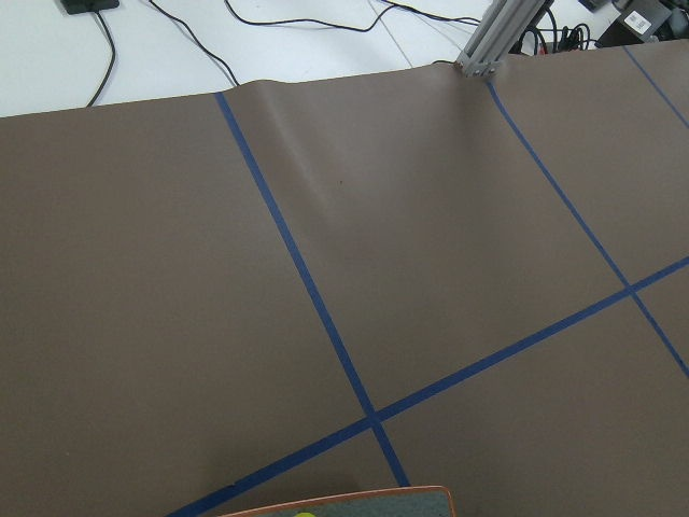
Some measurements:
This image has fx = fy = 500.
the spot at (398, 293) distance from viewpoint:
0.527 m.
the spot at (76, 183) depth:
0.471 m.
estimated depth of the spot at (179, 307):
0.447 m.
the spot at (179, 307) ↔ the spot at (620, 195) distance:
0.630 m.
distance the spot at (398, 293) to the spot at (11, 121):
0.417 m.
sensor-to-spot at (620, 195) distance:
0.725 m.
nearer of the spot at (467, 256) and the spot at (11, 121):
The spot at (11, 121).
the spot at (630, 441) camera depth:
0.532 m.
